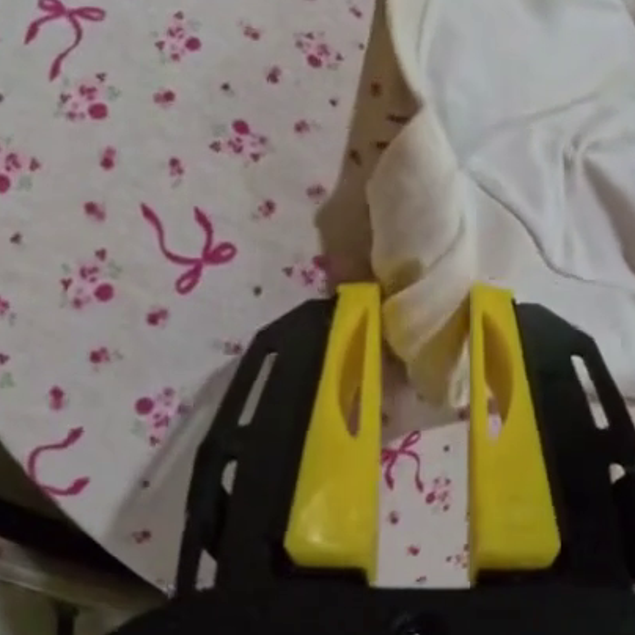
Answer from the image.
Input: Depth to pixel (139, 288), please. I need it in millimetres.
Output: 153
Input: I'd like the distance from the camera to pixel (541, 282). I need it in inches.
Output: 9.2
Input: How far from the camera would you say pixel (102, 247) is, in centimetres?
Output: 14.7
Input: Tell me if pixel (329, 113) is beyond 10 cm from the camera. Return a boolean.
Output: true
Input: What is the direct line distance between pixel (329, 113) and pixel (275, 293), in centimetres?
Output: 8.0
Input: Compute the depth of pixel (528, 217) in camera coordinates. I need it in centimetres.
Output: 22.5
